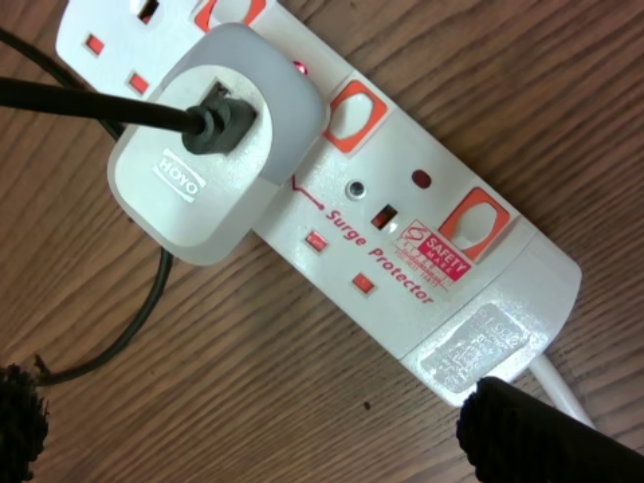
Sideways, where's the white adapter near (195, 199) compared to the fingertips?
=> Looks like 2.0 cm left.
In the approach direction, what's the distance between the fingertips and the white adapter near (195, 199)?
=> That'd be 4.8 cm.
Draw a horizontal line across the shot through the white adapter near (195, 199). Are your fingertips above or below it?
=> The fingertips appear below the white adapter near (195, 199) in the shot.
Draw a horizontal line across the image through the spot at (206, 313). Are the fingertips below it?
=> Yes.
